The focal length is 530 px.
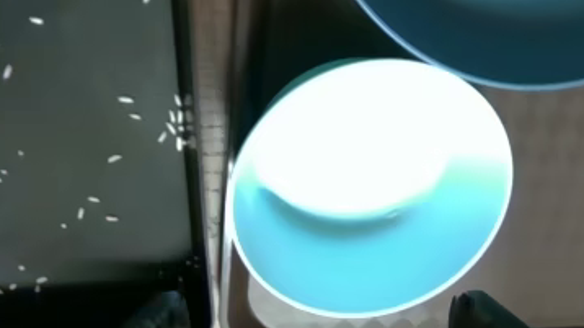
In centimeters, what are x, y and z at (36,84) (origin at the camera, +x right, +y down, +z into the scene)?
(-10.7, -3.4, 22.7)

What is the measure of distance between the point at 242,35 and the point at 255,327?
0.527 feet

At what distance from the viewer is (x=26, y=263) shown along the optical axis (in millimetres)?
264

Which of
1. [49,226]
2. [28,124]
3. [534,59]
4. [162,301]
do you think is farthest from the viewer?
[49,226]

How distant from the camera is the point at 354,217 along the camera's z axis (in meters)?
0.273

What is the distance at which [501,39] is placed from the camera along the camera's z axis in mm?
217

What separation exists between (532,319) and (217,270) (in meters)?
0.198

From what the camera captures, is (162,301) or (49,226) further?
(49,226)

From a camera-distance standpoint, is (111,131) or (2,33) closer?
(2,33)

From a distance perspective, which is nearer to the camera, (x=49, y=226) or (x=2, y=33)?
(x=2, y=33)

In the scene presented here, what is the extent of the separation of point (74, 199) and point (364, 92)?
0.471 feet

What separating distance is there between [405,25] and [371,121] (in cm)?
6.3

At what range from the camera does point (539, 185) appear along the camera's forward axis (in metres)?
0.282

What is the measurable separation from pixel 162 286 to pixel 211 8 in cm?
14.4

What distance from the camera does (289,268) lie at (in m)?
0.244

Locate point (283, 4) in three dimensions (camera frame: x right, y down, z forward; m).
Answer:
(-0.004, -0.069, 0.225)

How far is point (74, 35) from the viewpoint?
8.66 inches

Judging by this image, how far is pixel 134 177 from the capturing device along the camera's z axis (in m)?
0.252

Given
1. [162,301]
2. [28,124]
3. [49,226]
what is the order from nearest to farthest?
[162,301] → [28,124] → [49,226]

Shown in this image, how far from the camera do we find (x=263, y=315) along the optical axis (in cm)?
29.8

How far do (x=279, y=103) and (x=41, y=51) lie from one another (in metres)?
0.106

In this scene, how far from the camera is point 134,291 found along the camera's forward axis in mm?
278

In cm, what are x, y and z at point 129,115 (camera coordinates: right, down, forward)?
(-7.2, -2.2, 23.8)
